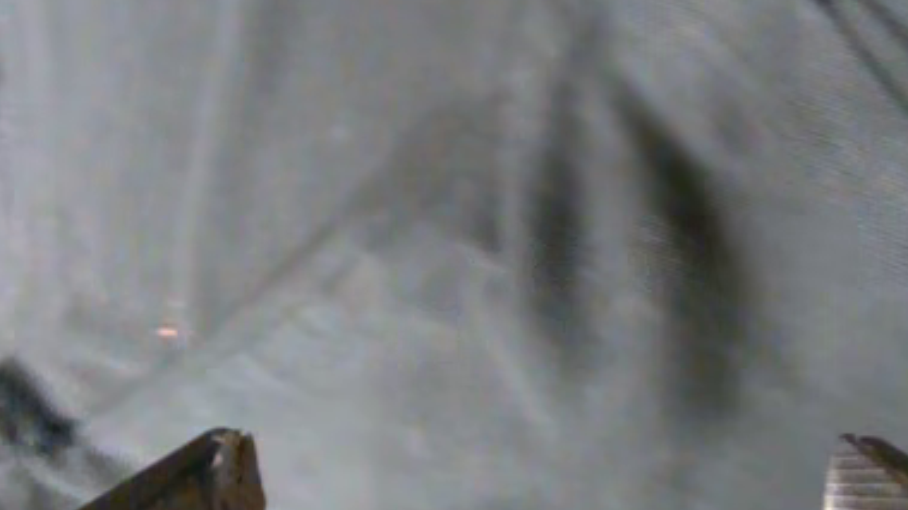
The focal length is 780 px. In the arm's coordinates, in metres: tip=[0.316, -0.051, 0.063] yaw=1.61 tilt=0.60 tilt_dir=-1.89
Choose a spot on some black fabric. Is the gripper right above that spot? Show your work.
Black fabric: at (473, 101)
Where the gripper would land: (747, 288)
Offset right in the image ≈ -0.070 m
Offset up in the image ≈ 0.033 m
Image right, in the arm's axes = (cos(yaw), sin(yaw)) = (cos(1.61), sin(1.61)) = (-0.039, 0.999)
Image up, in the arm's axes = (-sin(yaw), cos(yaw)) = (-0.999, -0.039)
Move = offset right × image right + offset up × image up = -0.070 × (-0.039, 0.999) + 0.033 × (-0.999, -0.039) = (-0.030, -0.071) m
Goal = tip + move = (0.316, -0.051) + (-0.030, -0.071) = (0.286, -0.122) m
Length of the move = √((-0.030)² + (-0.071)²) = 0.077 m
Lined up (within 0.02 m)? 0.077 ≥ 0.02, so no
